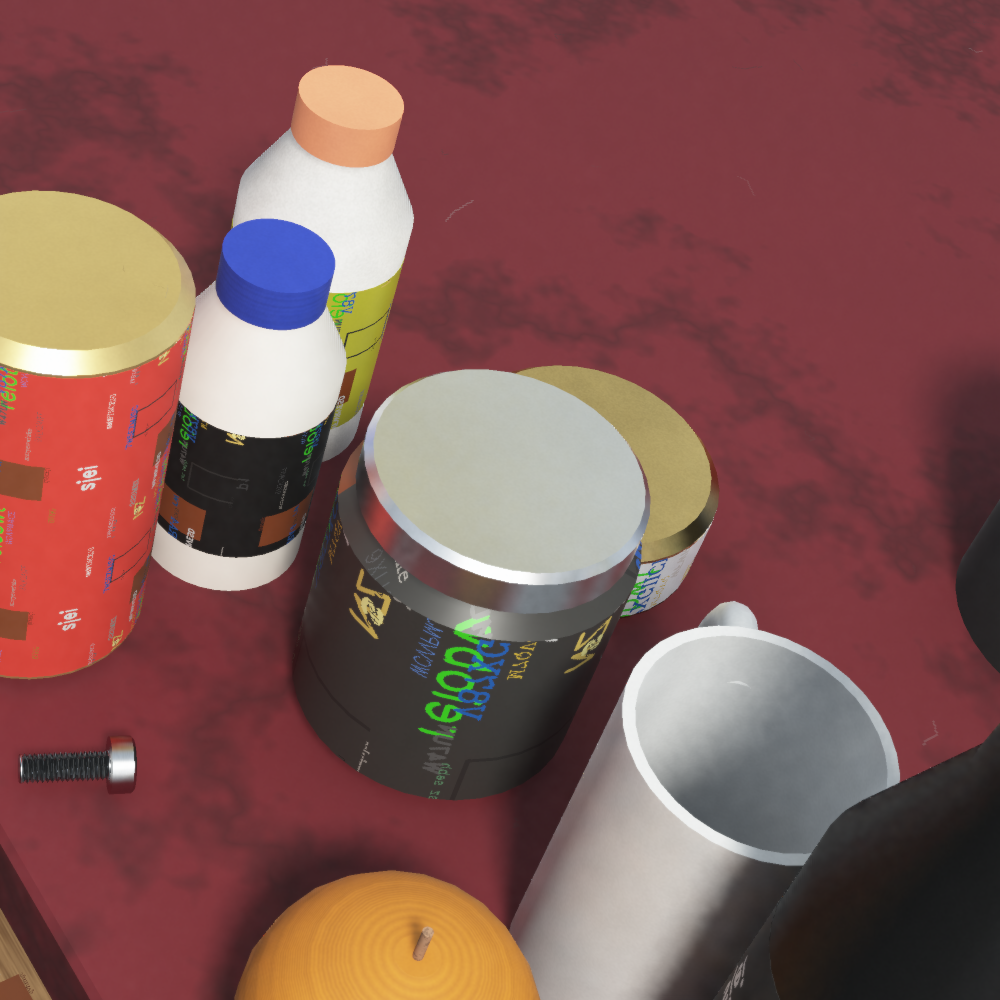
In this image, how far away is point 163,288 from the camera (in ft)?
1.47

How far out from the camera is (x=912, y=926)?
0.33 m

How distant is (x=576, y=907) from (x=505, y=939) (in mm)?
25

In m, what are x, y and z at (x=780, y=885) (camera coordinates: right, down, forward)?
(0.061, 0.084, 0.404)

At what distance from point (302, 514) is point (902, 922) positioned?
0.26 m

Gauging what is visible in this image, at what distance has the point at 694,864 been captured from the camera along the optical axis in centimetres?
40.5

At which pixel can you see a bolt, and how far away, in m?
(86,766), 0.483 m

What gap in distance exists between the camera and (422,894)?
0.42 meters

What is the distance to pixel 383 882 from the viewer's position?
1.387 feet

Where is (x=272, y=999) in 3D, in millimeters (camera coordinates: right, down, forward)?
(-50, 109, 405)

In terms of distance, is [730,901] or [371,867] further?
[371,867]

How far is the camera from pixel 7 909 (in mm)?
487

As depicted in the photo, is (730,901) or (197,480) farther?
(197,480)

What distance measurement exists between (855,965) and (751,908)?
7.2 cm

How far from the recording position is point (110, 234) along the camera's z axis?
457 millimetres

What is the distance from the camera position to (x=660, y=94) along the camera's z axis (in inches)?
31.35

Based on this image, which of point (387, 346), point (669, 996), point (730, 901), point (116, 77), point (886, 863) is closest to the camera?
point (886, 863)

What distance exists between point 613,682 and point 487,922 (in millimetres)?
150

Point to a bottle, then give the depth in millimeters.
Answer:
(252, 410), 496 millimeters
